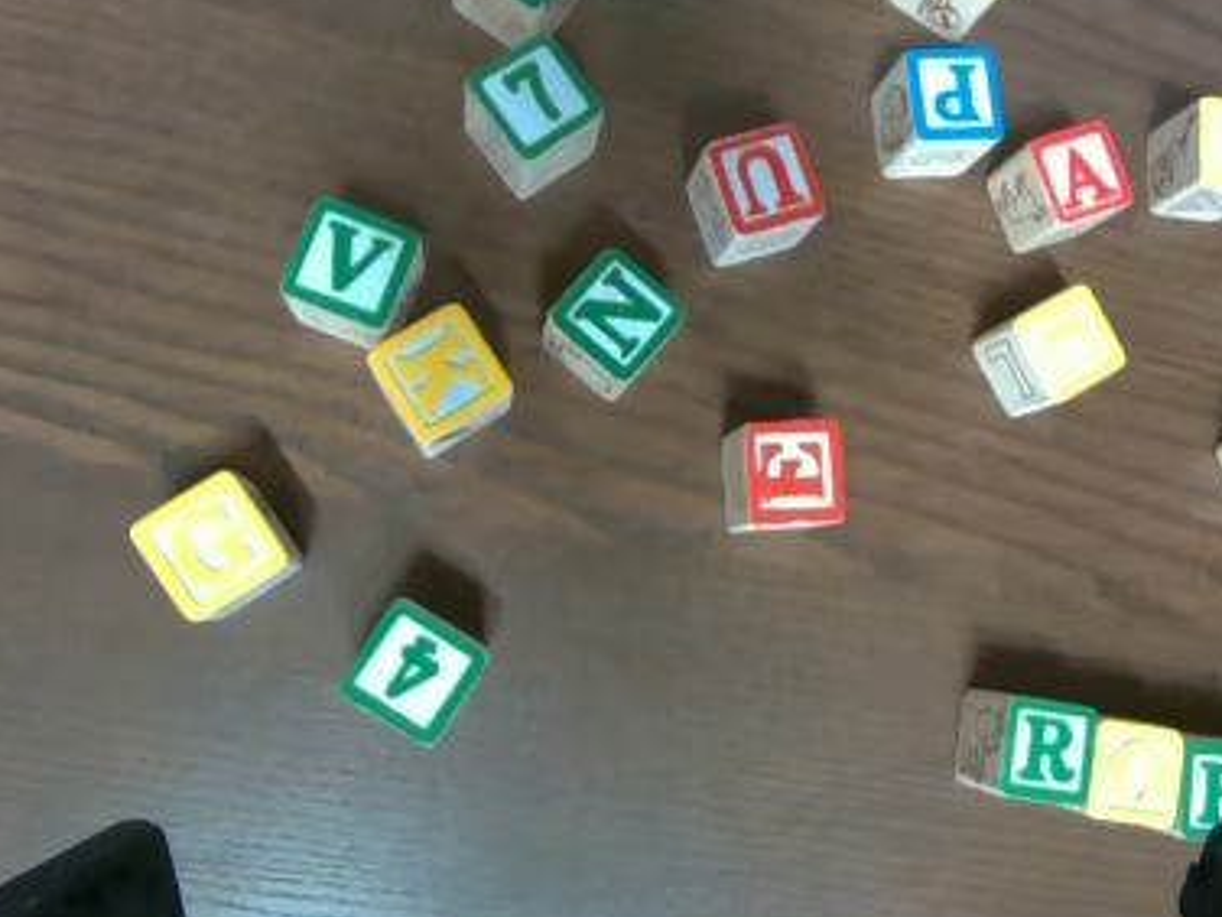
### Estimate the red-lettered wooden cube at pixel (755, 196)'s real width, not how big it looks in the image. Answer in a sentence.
I'd put it at 4.0 centimeters.

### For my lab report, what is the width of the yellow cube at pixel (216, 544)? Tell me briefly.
roughly 3.3 centimeters

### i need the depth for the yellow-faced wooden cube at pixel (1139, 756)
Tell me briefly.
Roughly 32.3 centimeters from the viewpoint.

